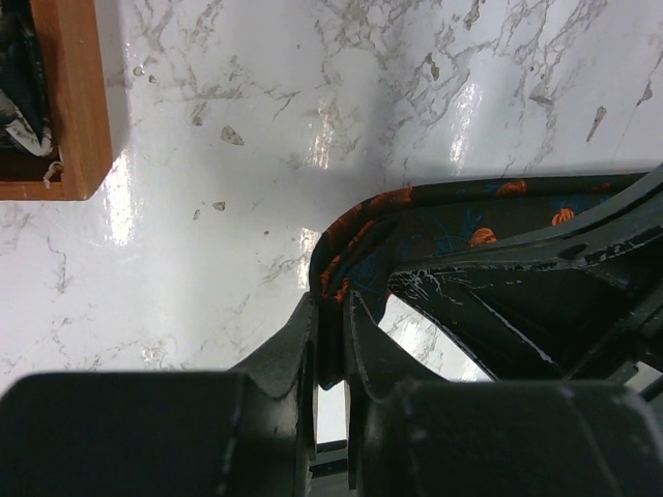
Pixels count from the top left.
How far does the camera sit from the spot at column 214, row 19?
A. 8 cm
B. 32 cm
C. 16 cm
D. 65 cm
C
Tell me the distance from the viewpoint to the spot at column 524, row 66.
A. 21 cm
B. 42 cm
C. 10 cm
A
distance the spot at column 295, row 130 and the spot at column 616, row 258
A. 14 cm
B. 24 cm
A
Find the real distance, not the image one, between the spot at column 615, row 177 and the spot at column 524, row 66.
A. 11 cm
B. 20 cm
A
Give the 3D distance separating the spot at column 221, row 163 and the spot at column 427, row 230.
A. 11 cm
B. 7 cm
A
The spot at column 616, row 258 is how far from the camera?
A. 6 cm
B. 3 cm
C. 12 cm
C
